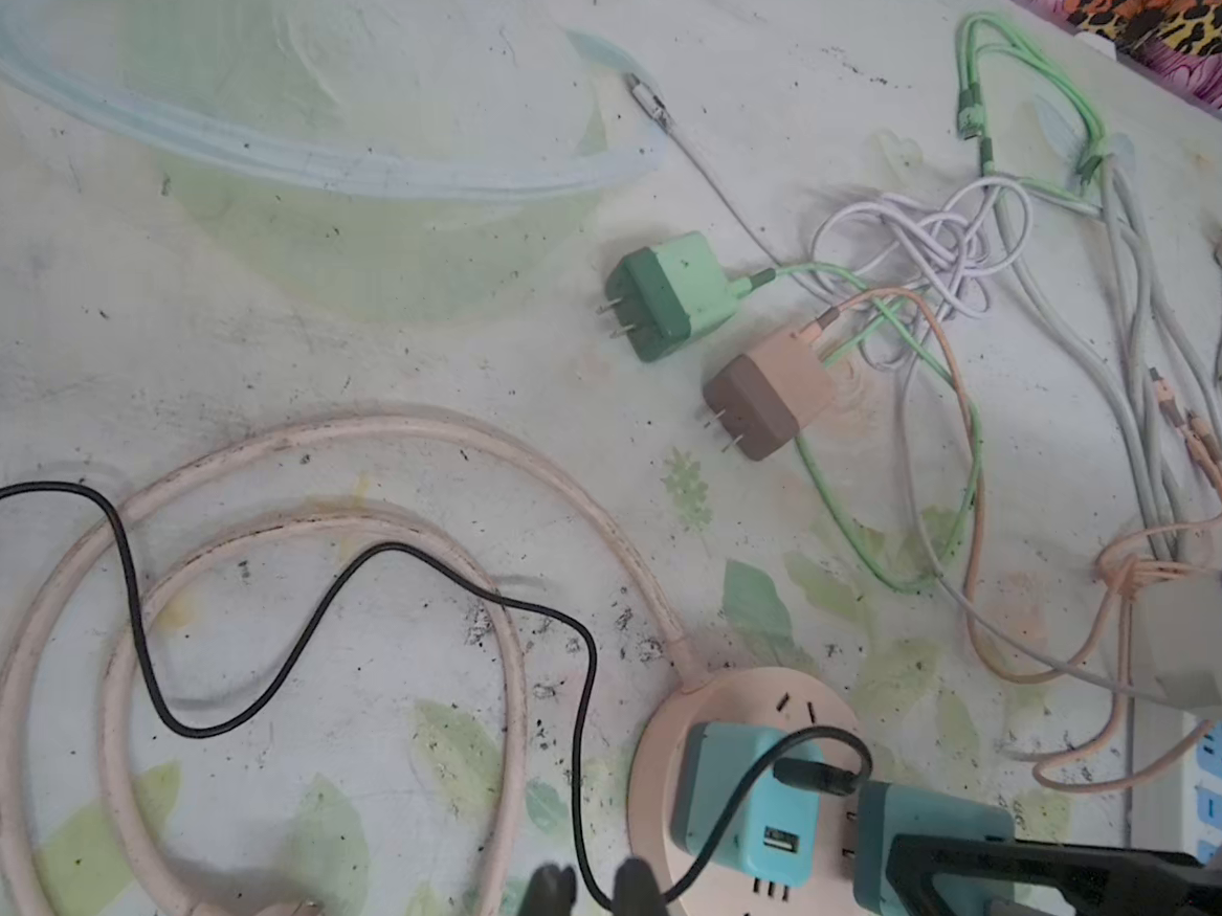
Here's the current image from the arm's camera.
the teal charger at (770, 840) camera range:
24.9 cm
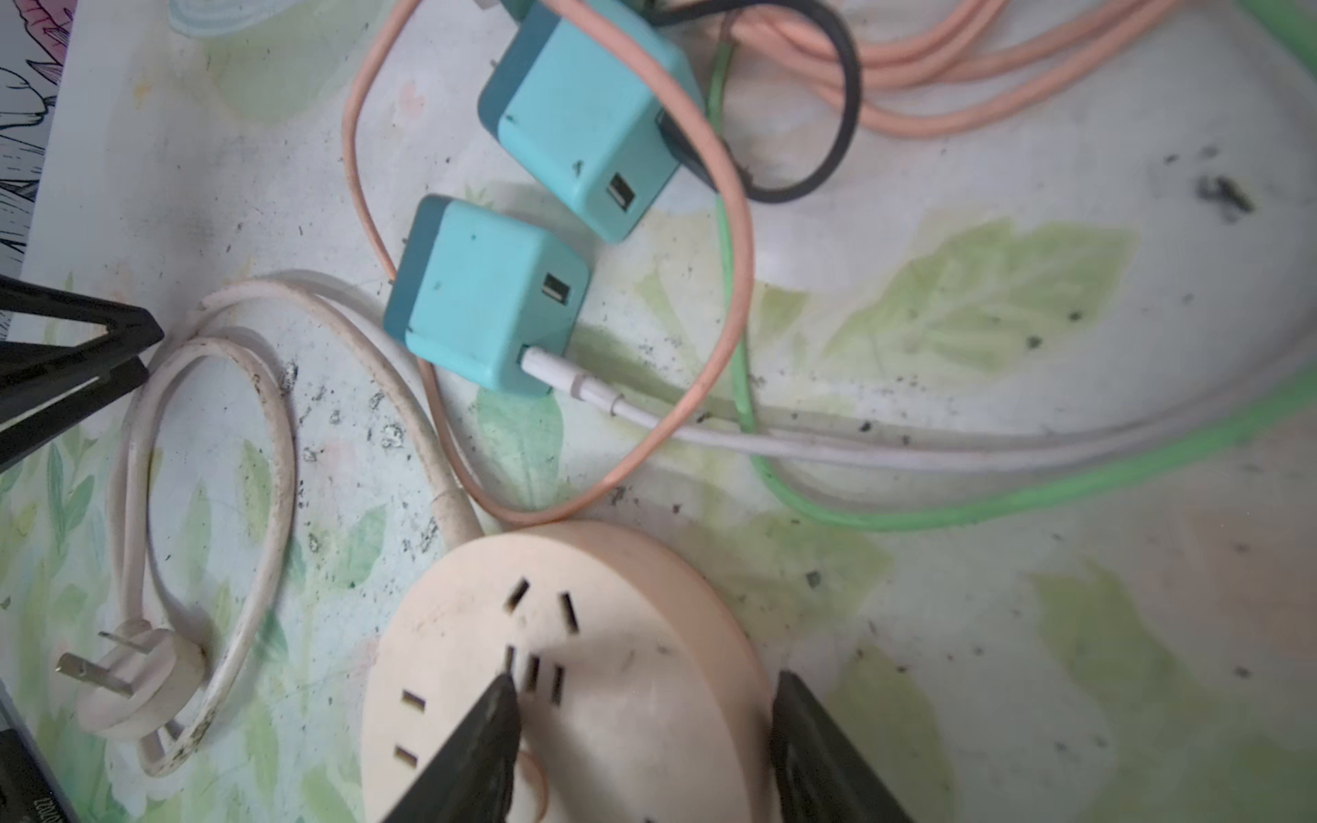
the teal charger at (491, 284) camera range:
11.6 cm
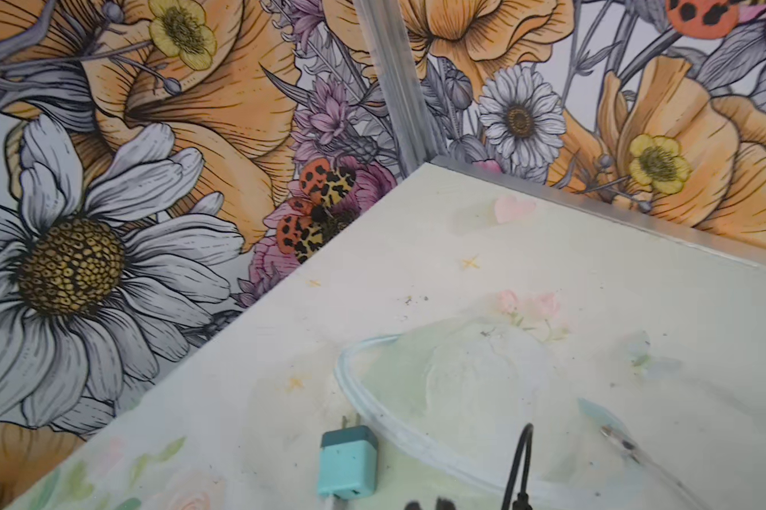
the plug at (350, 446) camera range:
30.0 cm
